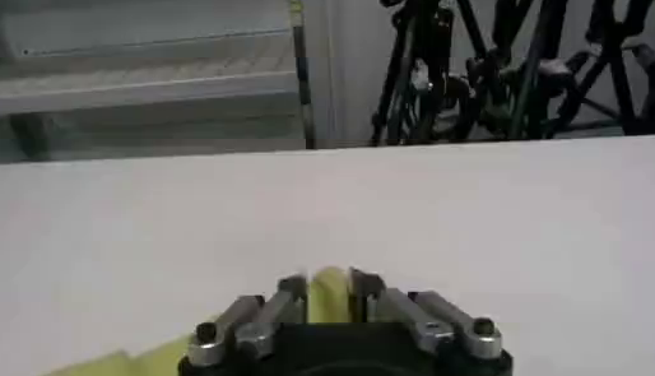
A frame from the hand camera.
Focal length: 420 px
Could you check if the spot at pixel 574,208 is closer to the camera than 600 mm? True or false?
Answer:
True.
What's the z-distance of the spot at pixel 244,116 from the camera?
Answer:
It's about 1183 mm away.
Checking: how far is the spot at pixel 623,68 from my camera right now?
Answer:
928 mm or so.
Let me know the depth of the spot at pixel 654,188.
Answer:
Its depth is about 277 mm.
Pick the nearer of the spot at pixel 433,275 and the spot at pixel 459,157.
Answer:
The spot at pixel 433,275, I think.
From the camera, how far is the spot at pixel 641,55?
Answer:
979 mm.
